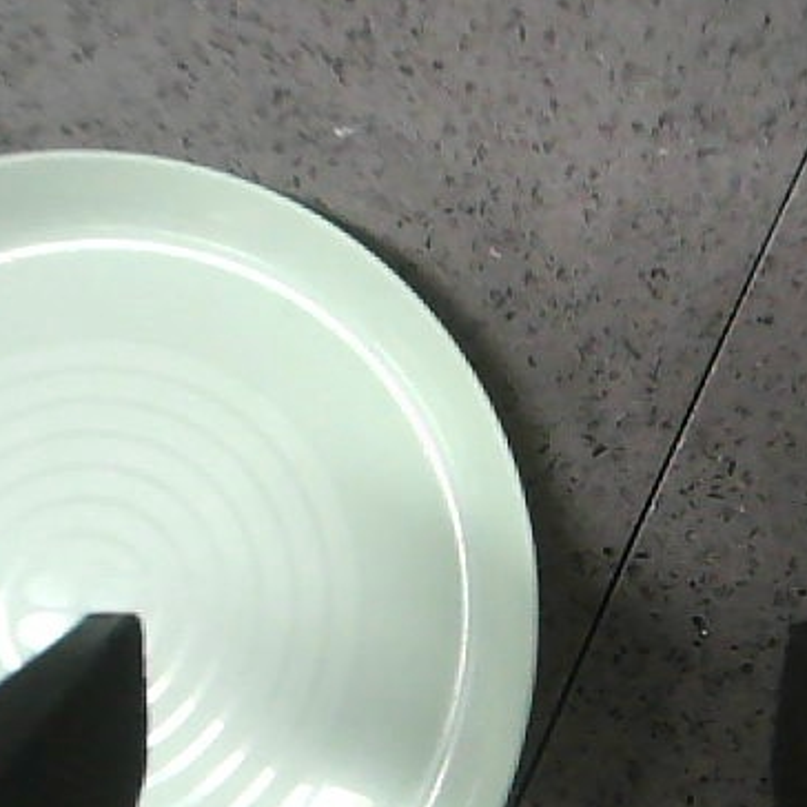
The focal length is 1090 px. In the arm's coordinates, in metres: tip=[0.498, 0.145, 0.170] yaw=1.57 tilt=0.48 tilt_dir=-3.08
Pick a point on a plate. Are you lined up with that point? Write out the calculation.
Plate: pixel (76, 382)
Spot straight below the gripper: (476, 627)
Error right in the image ≈ -0.087 m
Error up in the image ≈ 0.050 m
Image right, in the arm's axes = (cos(yaw), sin(yaw)) = (cos(1.57), sin(1.57)) = (0.001, 1.000)
Image up, in the arm's axes = (-sin(yaw), cos(yaw)) = (-1.000, 0.001)
Move = error right * image right + error up * image up = -0.087 * (0.001, 1.000) + 0.050 * (-1.000, 0.001) = (-0.050, -0.087) m
Goal = tip + move = (0.498, 0.145) + (-0.050, -0.087) = (0.448, 0.058) m
Distance to move = sqrt((-0.050)^2 + (-0.087)^2) = 0.100 m
Lined up (within 0.02 m)? 0.100 >= 0.02, so no
